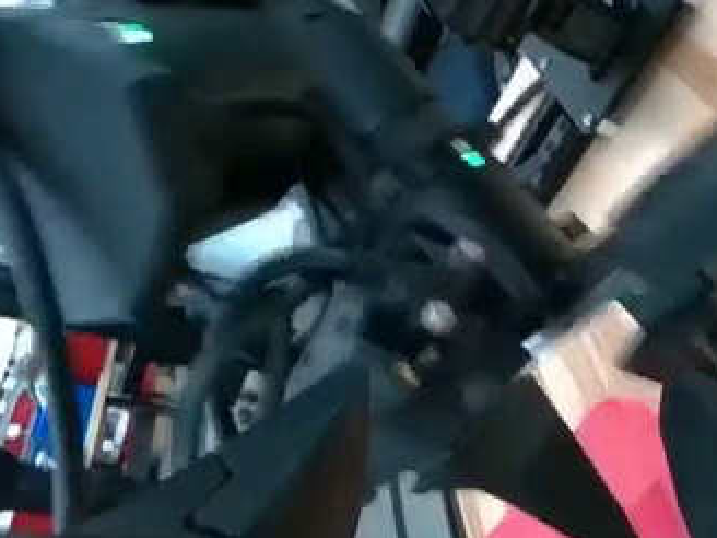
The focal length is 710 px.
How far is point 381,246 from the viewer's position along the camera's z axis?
169 millimetres

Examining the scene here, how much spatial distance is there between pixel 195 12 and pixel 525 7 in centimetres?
35.4

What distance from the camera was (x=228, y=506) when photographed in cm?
6.6

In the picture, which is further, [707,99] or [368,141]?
[707,99]

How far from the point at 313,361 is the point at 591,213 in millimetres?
416

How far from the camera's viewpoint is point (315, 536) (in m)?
0.081

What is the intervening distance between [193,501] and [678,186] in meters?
0.128

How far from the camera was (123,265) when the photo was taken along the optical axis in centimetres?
15.2

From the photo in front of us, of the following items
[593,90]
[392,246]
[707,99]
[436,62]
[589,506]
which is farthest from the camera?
[436,62]

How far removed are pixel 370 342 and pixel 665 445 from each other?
0.072 m

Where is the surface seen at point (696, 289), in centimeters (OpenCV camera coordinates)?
(7.6, 0.5, 15.3)

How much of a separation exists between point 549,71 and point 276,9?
0.458 m

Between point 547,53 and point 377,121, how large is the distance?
18.82 inches

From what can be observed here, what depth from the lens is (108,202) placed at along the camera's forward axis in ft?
0.491

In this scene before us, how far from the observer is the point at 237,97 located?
0.155 meters

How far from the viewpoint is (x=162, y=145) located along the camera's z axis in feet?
0.466

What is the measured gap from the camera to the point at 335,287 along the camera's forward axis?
0.167m

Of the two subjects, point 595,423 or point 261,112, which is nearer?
point 261,112

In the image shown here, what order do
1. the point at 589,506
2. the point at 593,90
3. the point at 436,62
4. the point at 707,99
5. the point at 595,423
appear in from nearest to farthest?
the point at 589,506, the point at 595,423, the point at 707,99, the point at 593,90, the point at 436,62

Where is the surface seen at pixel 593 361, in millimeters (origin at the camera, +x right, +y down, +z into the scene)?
(164, 65, 480)

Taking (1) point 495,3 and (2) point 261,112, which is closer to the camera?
(2) point 261,112

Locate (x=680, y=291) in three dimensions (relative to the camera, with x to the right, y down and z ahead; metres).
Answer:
(0.073, 0.005, 0.154)

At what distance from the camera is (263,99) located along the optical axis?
16.1 centimetres
